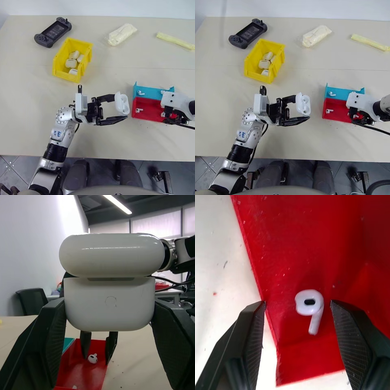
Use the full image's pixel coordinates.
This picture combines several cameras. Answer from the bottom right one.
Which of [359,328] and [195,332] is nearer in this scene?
[359,328]

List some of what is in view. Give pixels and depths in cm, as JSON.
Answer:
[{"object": "earbud", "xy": [310, 309], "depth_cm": 10.3}]

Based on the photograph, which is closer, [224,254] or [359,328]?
[359,328]

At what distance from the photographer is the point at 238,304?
11.4 centimetres

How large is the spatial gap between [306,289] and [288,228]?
4.0cm

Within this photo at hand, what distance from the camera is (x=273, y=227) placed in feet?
0.32

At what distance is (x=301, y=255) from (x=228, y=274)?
2.00 inches

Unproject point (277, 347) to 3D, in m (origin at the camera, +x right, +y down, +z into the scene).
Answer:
(-0.011, 0.040, 0.117)

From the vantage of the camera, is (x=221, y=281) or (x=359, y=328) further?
(x=221, y=281)

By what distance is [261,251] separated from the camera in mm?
99

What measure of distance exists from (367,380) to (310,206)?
92mm

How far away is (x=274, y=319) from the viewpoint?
11.1 centimetres

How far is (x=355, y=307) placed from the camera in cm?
8.0

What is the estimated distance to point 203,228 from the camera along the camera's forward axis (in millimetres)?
99

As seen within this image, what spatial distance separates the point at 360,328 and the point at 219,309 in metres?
0.10

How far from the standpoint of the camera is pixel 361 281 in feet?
0.35

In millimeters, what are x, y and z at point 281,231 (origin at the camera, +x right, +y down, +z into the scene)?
(-7, -37, 97)

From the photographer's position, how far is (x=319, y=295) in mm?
106
